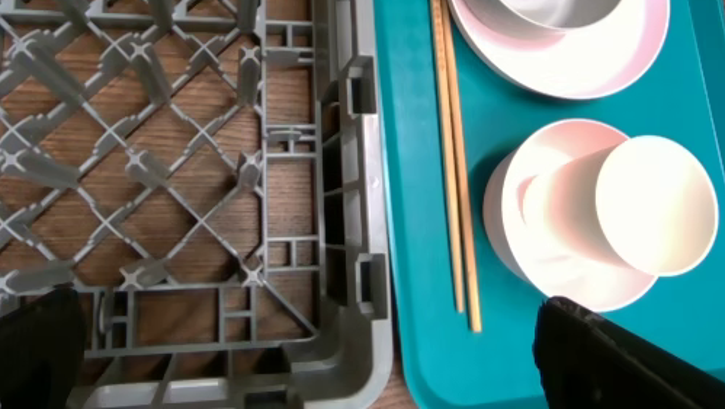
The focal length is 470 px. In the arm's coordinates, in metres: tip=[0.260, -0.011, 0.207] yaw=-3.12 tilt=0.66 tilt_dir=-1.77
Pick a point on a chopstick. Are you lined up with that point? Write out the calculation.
Chopstick: at (448, 32)
Spot straight below the gripper: (255, 263)
Error right in the picture ≈ 0.136 m
Error up in the picture ≈ 0.164 m
Picture right, in the arm's axes = (cos(yaw), sin(yaw)) = (cos(-3.12), sin(-3.12)) = (-1.000, -0.022)
Picture up, in the arm's axes = (-sin(yaw), cos(yaw)) = (0.022, -1.000)
Move = error right × picture right + error up × picture up = 0.136 × (-1.000, -0.022) + 0.164 × (0.022, -1.000) = (-0.132, -0.167) m
New position = tip + move = (0.260, -0.011) + (-0.132, -0.167) = (0.128, -0.178) m
Length of the move = √((-0.132)² + (-0.167)²) = 0.213 m
Lined up (within 0.02 m)? 0.213 ≥ 0.02, so no
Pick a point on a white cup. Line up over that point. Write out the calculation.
White cup: at (625, 204)
Spot straight below the gripper: (255, 263)
Error right in the picture ≈ 0.195 m
Error up in the picture ≈ 0.034 m
Picture right, in the arm's axes = (cos(yaw), sin(yaw)) = (cos(-3.12), sin(-3.12)) = (-1.000, -0.022)
Picture up, in the arm's axes = (-sin(yaw), cos(yaw)) = (0.022, -1.000)
Move = error right × picture right + error up × picture up = 0.195 × (-1.000, -0.022) + 0.034 × (0.022, -1.000) = (-0.194, -0.038) m
New position = tip + move = (0.260, -0.011) + (-0.194, -0.038) = (0.066, -0.049) m
Length of the move = √((-0.194)² + (-0.038)²) = 0.198 m
Lined up before moving (within 0.02 m)? 0.198 ≥ 0.02, so no
